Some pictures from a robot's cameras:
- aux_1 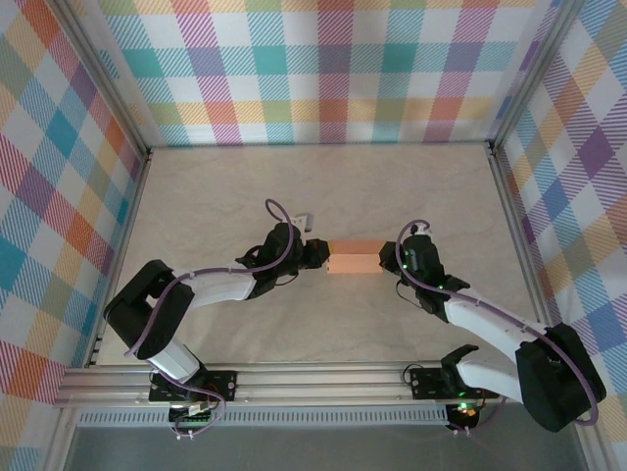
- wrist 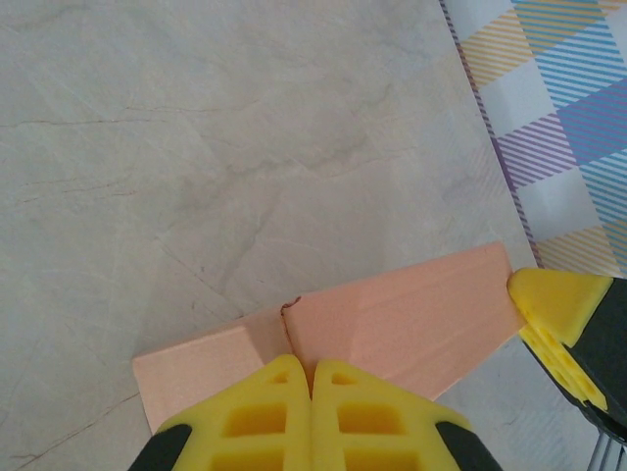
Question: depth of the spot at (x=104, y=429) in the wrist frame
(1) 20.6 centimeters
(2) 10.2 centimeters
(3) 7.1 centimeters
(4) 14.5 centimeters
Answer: (4)

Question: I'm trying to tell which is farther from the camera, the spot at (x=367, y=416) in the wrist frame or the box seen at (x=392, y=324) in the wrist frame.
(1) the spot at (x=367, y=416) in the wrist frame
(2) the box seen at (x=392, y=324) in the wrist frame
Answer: (2)

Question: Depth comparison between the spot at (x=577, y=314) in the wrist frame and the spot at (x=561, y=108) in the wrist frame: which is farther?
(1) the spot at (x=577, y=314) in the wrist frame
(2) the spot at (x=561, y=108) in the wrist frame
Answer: (2)

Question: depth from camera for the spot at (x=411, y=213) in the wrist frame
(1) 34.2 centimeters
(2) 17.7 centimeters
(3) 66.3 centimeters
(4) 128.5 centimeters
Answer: (1)

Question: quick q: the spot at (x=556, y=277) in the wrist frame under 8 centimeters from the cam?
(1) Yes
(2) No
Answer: (2)

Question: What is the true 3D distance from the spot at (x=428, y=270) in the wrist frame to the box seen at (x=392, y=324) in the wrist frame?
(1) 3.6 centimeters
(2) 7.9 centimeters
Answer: (1)

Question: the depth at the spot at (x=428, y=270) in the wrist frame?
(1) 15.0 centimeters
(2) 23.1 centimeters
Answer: (1)

